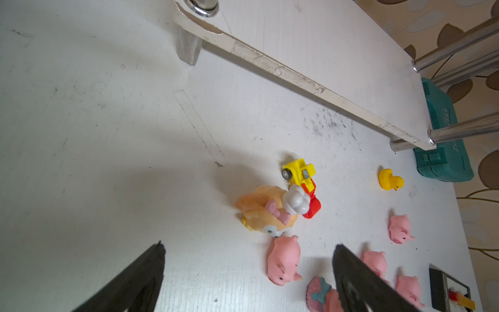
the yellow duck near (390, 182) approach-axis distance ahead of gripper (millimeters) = 208
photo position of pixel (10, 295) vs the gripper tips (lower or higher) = lower
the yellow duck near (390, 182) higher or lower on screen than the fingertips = higher
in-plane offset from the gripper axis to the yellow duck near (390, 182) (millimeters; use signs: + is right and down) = 267, 103
